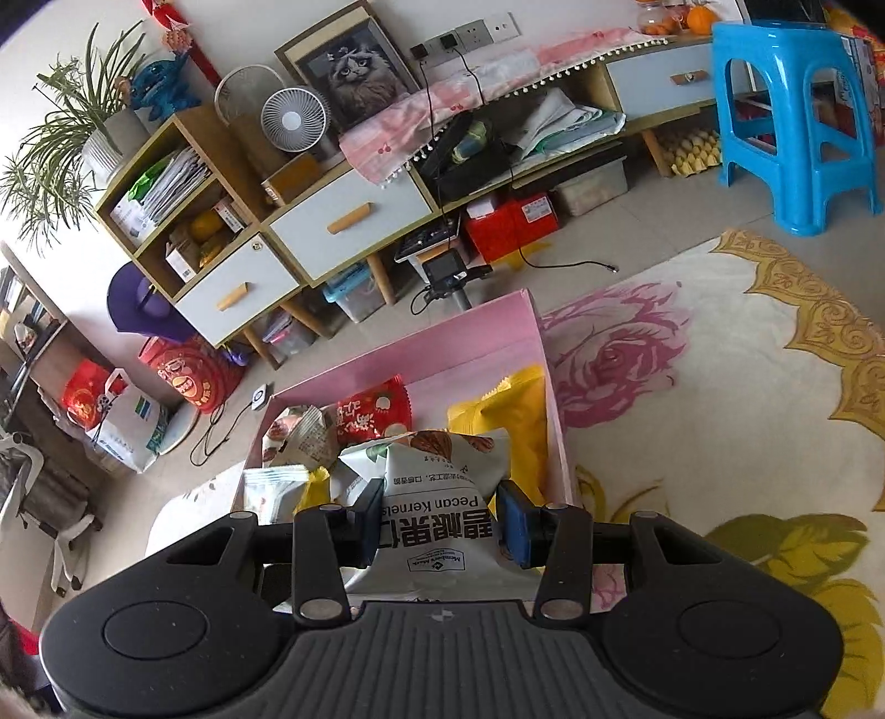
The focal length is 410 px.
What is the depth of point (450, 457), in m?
0.126
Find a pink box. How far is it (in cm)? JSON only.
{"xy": [449, 363], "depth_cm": 32.3}
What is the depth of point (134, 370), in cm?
137.9
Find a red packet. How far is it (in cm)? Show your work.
Pixel: (376, 413)
Edge pixels: (336, 425), (408, 401)
Size in pixels = sqrt((408 - 336)**2 + (425 - 401)**2) = 76 px
Real size ~ 5.7 cm
Depth = focal length * real size / size in pixels = 410 * 5.7 / 76 = 30.8 cm
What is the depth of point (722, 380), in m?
0.207
